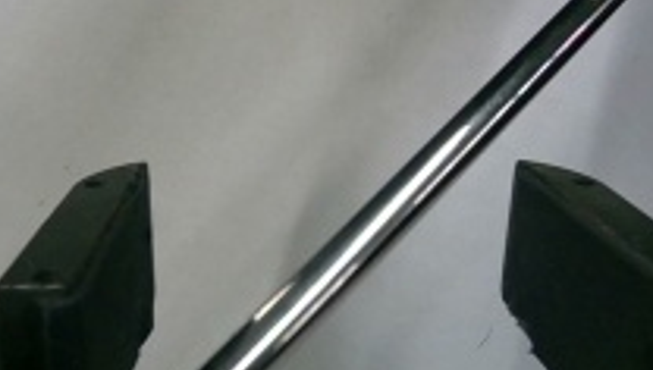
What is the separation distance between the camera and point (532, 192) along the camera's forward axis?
94 millimetres

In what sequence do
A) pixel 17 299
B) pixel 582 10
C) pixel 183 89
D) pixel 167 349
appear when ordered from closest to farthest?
pixel 17 299 < pixel 582 10 < pixel 167 349 < pixel 183 89

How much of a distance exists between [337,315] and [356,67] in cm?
6.2

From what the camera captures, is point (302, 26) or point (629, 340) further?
point (302, 26)

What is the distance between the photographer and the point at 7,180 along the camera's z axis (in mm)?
161

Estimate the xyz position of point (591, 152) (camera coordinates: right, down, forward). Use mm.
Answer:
(62, -8, 166)

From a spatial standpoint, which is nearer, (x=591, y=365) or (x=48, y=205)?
(x=591, y=365)

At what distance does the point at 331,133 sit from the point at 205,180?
32mm

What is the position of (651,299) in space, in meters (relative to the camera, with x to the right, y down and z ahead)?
(0.032, 0.011, 0.070)

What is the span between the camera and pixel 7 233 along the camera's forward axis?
0.156m

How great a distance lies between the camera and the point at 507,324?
15.2 cm

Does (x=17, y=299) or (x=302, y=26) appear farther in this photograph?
(x=302, y=26)

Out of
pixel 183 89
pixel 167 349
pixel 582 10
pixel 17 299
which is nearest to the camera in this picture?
pixel 17 299

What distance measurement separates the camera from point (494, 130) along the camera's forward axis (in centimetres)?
10.0

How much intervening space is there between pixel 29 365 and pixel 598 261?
0.062 metres

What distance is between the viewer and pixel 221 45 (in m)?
0.174

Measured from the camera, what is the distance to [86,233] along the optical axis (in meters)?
0.078

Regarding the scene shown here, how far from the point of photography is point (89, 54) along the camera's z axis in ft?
0.566

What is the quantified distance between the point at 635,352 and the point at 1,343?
6.5cm

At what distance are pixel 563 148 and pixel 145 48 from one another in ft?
0.350

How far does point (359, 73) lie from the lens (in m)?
0.172

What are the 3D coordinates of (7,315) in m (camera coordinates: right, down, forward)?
(-0.033, 0.013, 0.068)

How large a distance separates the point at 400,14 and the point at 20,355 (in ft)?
0.447
